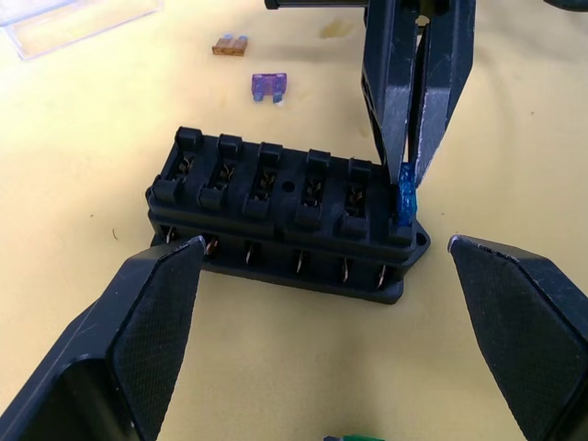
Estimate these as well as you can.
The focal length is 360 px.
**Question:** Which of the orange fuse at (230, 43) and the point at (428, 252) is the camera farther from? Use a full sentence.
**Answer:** Between the orange fuse at (230, 43) and the point at (428, 252), the object deeper in the scene is the orange fuse at (230, 43).

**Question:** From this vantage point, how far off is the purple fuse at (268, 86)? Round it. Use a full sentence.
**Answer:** The purple fuse at (268, 86) has a depth from the camera of 19 cm.

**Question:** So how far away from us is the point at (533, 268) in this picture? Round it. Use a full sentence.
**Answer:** From where the picture was taken, the point at (533, 268) is about 7 cm away.

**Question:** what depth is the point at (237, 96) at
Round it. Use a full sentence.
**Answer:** From the lens, the point at (237, 96) is about 20 cm away.

